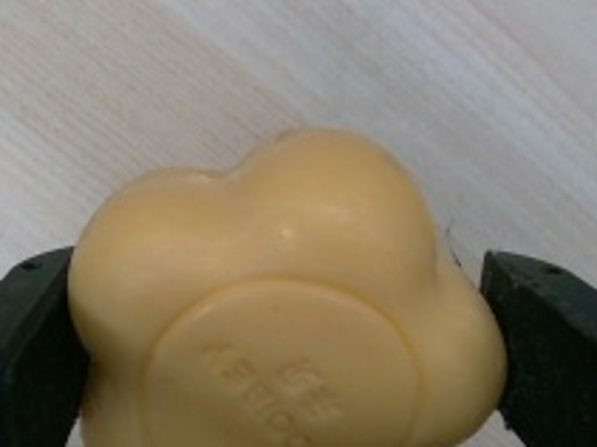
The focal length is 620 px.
> Find the depth of point (473, 21). Reply in plain English.
About 6.3 inches from the camera.
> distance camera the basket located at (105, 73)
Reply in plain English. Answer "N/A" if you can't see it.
N/A
> Can the camera see the soap right now?
yes
